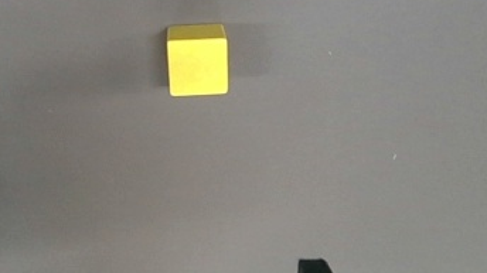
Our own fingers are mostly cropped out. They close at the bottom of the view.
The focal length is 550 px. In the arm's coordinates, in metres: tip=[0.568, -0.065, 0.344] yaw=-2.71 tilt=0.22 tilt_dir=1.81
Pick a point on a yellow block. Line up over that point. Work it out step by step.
Yellow block: pixel (196, 47)
Where the gripper would land: (173, 13)
Gap right in the picture ≈ 0.019 m
Gap up in the picture ≈ -0.018 m
Picture right, in the arm's axes = (cos(yaw), sin(yaw)) = (cos(-2.71), sin(-2.71)) = (-0.908, -0.418)
Picture up, in the arm's axes = (-sin(yaw), cos(yaw)) = (0.418, -0.908)
Move = gap right · picture right + gap up · picture up = 0.019 · (-0.908, -0.418) + (-0.018) · (0.418, -0.908) = (-0.025, 0.008) m
Target = tip + move = (0.568, -0.065) + (-0.025, 0.008) = (0.543, -0.057) m
Distance to move = √((-0.025)² + 0.008²) = 0.026 m
Lined up before the move (within 0.02 m)? 0.026 ≥ 0.02, so no
